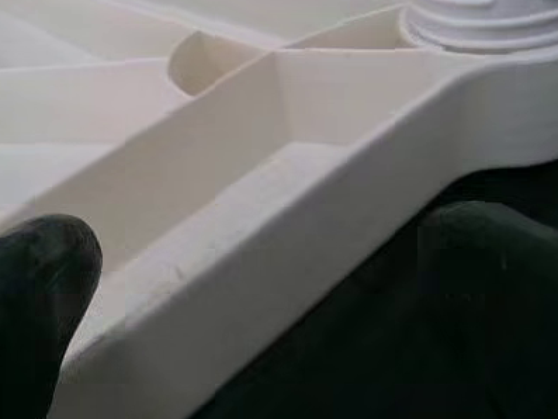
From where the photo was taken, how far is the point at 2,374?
6.3cm

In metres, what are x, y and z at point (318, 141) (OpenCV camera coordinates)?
(0.012, -0.022, 0.184)

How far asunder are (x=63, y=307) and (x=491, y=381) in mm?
65

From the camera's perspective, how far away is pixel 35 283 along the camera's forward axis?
0.073 m

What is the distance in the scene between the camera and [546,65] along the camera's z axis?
142 millimetres

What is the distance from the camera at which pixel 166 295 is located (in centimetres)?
10.5

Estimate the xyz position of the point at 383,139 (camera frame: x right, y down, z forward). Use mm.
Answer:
(23, -16, 132)

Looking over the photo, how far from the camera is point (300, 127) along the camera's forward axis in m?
0.184

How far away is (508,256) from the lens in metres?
0.082

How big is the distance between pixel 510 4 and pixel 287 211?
0.076 m

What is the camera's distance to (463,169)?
0.165m

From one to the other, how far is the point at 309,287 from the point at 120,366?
0.174 feet

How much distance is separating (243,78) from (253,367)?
8.1 cm

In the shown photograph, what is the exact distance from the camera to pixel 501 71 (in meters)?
0.144

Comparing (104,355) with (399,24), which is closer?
(104,355)

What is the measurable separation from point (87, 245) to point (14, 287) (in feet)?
0.085

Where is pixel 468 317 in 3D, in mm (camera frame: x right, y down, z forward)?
(29, 16, 93)

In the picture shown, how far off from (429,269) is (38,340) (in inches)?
2.53

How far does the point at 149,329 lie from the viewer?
0.104 metres
